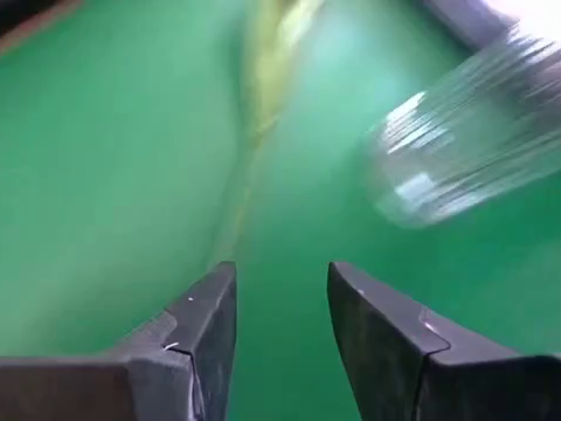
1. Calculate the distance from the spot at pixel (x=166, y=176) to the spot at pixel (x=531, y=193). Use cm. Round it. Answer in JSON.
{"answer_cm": 25}
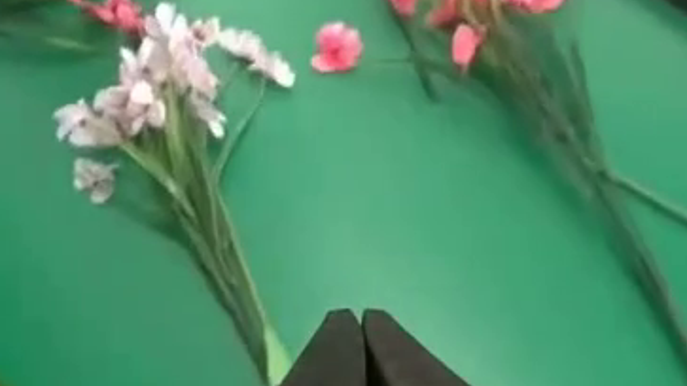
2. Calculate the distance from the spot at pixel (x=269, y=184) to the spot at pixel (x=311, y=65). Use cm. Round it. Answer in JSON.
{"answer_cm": 10}
